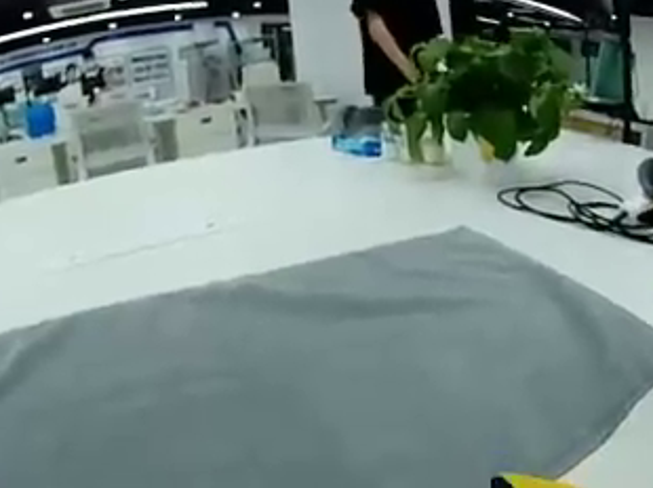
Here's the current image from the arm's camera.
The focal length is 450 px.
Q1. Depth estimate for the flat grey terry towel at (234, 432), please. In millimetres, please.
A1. It's roughly 249 millimetres from the lens.

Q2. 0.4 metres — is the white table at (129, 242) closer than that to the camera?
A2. no

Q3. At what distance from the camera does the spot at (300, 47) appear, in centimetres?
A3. Approximately 385.5 centimetres.

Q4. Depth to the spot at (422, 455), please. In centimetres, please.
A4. Roughly 23.7 centimetres.

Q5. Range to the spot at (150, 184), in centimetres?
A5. 87.4 centimetres from the camera.

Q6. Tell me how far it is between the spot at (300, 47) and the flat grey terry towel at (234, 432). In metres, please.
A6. Around 4.096 metres.

